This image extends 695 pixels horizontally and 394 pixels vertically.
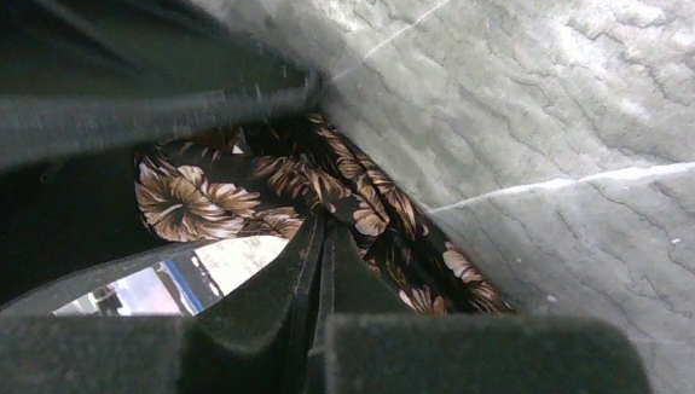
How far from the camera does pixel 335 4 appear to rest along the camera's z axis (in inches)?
4.68

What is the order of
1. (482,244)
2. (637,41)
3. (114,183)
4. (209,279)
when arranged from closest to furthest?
(637,41) < (482,244) < (114,183) < (209,279)

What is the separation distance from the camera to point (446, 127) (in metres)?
0.11

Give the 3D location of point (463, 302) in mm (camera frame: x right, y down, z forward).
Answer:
(27, 25, 126)

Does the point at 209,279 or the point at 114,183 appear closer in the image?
the point at 114,183

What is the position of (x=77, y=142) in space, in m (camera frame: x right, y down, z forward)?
(-0.056, -0.011, 0.107)

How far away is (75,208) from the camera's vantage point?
16.0 centimetres

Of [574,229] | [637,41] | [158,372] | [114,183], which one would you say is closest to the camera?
[158,372]

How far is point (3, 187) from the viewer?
0.15 metres

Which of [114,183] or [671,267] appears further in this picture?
[114,183]

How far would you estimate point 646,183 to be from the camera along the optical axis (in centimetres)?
8.4

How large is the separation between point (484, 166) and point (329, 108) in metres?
0.05

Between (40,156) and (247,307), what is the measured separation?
5.8 cm

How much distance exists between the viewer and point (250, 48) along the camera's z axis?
0.13m

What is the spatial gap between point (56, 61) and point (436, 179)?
0.09m

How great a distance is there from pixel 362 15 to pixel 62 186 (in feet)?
0.36

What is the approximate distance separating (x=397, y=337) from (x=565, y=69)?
0.221ft

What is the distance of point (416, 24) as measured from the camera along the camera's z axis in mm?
104

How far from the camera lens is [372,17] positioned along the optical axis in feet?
0.37

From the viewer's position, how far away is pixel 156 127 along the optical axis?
11.2 cm

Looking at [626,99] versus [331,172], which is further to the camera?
[331,172]

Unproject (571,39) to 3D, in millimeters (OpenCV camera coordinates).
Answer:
(35, -25, 81)
